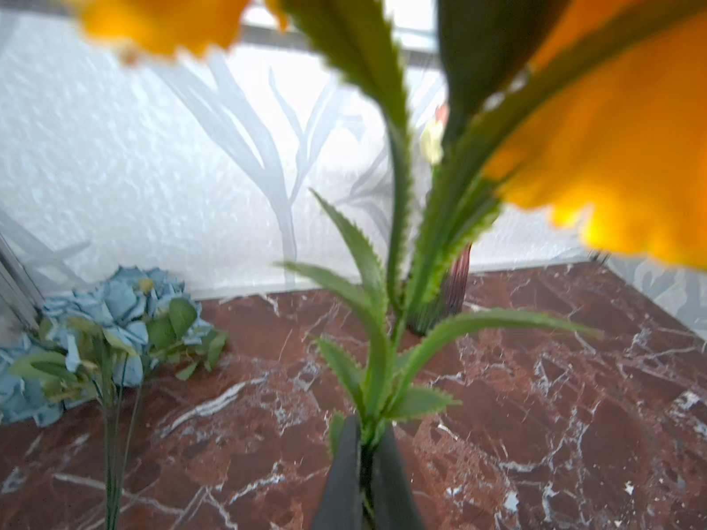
Which sits closer to the camera, pixel (243, 196) or pixel (529, 478), in this frame? -> Pixel (529, 478) is in front.
Guess how far the dusty-blue roses @ (108, 316) is from the lens. (in centimetres) -> 33.1 centimetres or so.
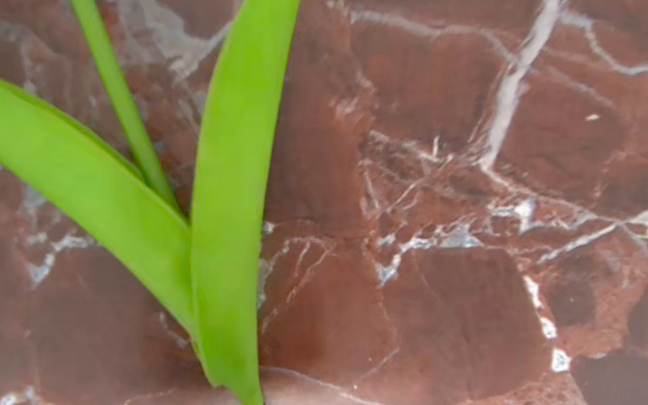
Guess how far the pale-blue tulip @ (227, 230) is from the lens. (in centimetres) -> 9.4 centimetres or so.
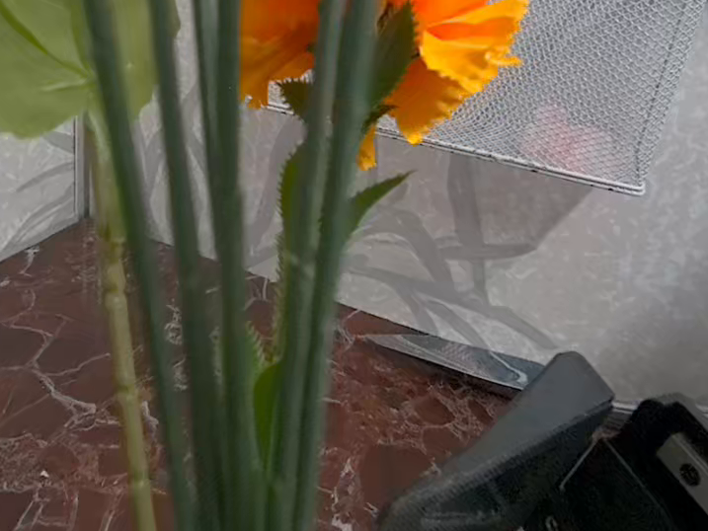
Guess how far pixel (423, 199) is from the lens. (in centimetres) -> 72.2 centimetres or so.
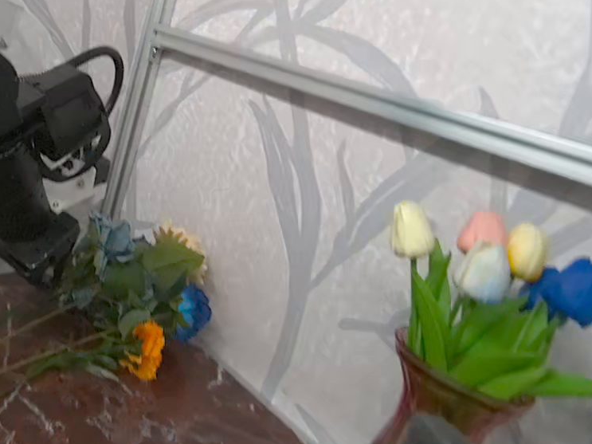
Guess how far pixel (152, 443) is from the lens. (in centimetres) -> 58.9 centimetres or so.
